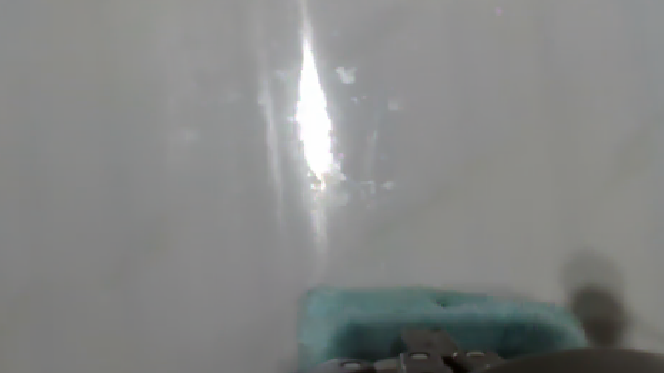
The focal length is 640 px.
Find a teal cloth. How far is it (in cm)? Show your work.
Pixel: (353, 320)
Endpoints: (298, 328), (568, 314)
Span in the image = √((568 - 298)² + (328 - 314)²) = 270 px
Real span ≈ 13.2 cm
Distance = focal length · real span / span in the image = 640 · 13.2 / 270 = 31.3 cm
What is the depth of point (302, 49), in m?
0.34
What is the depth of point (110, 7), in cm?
33.8
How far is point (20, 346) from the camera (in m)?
0.33
